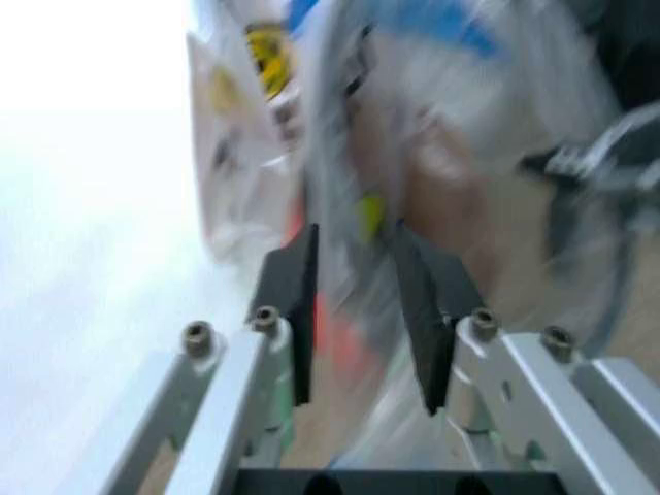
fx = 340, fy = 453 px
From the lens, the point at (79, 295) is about 412 mm away.
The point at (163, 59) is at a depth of 364 mm.
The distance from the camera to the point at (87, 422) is 484 mm.
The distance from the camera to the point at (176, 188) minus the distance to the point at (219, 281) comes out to -80 mm.
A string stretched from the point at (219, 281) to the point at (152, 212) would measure 124 mm.
